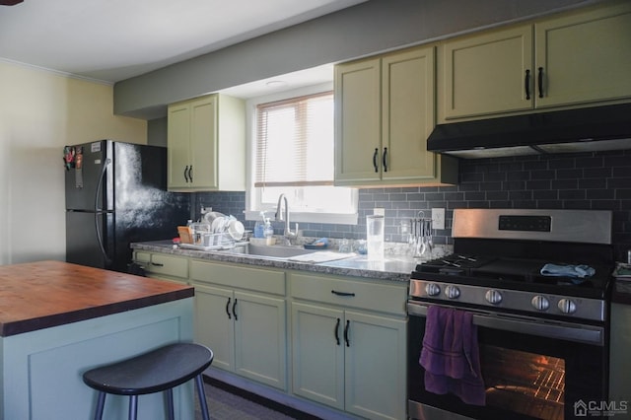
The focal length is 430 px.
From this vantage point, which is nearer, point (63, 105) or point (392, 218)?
point (392, 218)

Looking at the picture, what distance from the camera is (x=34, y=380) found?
4.45 feet

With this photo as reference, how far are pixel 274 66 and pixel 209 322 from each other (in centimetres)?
175

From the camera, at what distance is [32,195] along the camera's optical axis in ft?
11.7

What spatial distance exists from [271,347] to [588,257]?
171 centimetres

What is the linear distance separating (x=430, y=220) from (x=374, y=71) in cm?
93

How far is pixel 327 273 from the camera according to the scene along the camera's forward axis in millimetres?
2275

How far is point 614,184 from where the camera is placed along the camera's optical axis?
2.06m

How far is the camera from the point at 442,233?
253 centimetres

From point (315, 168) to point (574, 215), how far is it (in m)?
1.70

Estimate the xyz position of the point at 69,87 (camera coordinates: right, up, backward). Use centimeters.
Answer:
(-217, 108, -379)

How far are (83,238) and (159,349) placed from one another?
2340 mm

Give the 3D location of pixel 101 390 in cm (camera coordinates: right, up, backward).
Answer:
(-66, -56, -132)

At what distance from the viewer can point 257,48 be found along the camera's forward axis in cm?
294

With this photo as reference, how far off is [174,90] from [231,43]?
2.51 feet

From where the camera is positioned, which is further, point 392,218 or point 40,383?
point 392,218

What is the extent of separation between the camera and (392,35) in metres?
2.33

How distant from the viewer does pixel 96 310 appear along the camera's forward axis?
1.46 meters

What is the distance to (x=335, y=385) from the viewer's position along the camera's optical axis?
88.9 inches

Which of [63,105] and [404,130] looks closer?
[404,130]

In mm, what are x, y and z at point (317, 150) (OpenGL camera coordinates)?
(18, 437, -3158)

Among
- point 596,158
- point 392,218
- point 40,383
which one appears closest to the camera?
point 40,383

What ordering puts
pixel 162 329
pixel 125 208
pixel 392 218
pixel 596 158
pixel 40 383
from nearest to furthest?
pixel 40 383 < pixel 162 329 < pixel 596 158 < pixel 392 218 < pixel 125 208
